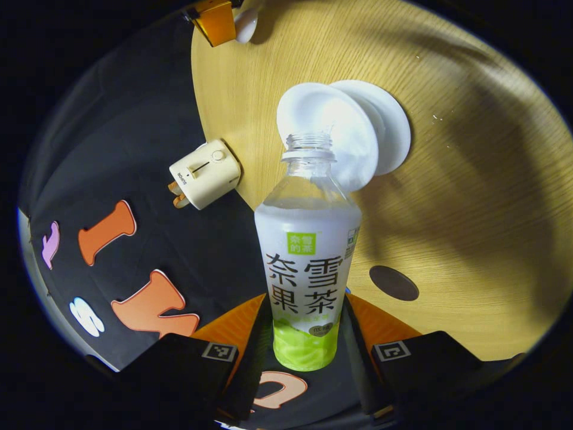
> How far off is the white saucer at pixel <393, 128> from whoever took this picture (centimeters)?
12 centimeters
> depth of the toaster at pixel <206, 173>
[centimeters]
46 centimeters
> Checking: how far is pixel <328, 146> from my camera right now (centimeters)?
10 centimeters
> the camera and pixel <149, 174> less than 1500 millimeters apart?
yes
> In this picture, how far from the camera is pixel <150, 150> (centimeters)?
62 centimeters
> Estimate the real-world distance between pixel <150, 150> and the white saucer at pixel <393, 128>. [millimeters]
862 millimeters
